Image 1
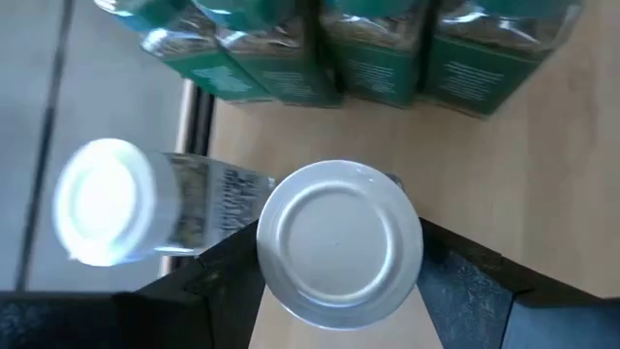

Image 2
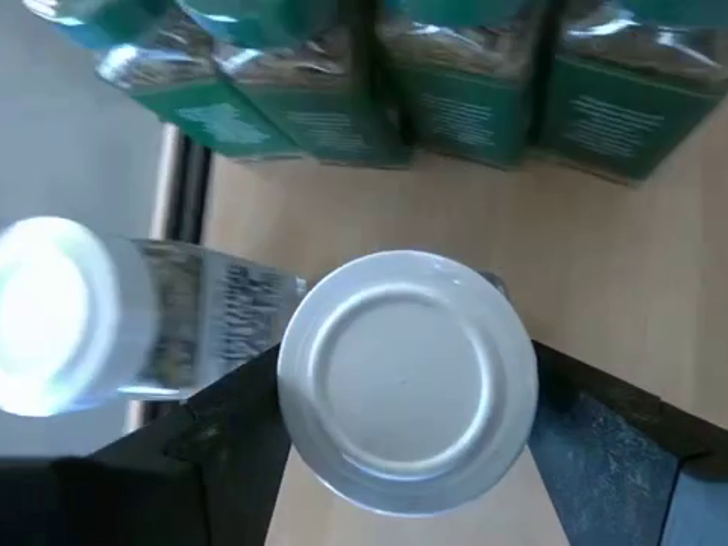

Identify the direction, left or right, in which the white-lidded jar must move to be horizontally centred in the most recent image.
right
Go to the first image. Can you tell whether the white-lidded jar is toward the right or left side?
left
